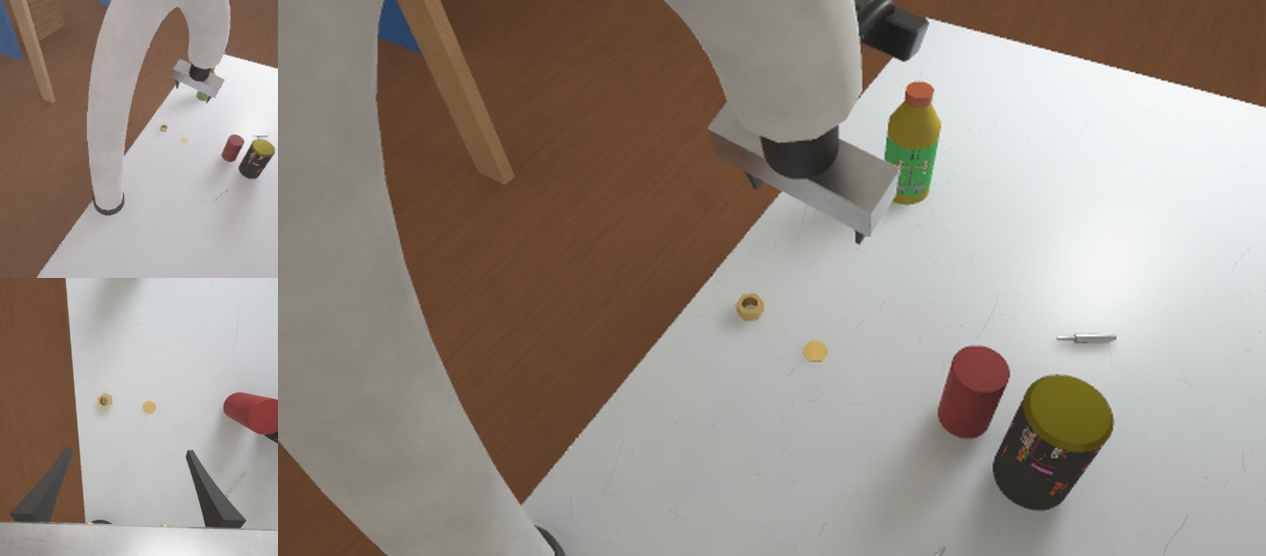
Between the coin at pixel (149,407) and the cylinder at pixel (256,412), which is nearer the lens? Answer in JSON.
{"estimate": "cylinder"}
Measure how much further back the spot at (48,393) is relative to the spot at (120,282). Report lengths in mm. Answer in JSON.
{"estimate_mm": 755}
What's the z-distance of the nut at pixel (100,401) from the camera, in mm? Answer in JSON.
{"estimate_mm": 325}
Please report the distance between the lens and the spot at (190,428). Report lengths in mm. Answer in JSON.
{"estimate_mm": 329}
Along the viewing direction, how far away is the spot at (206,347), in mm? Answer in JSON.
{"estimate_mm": 293}
